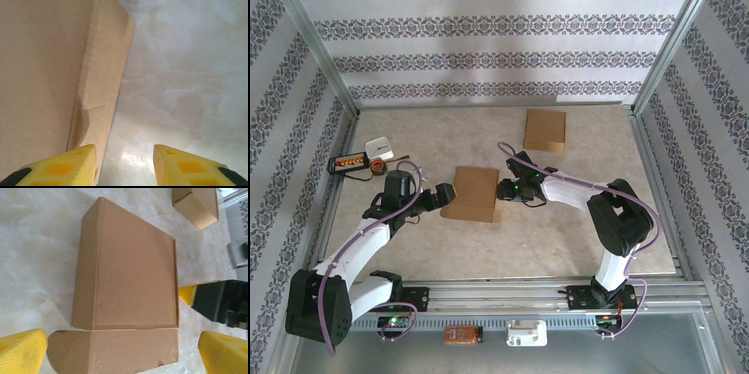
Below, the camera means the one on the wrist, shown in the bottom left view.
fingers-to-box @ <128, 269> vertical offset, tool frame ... Up 0.5 cm.
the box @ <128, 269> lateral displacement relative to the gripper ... Right 0.6 cm.
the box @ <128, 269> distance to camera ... 18.5 cm.
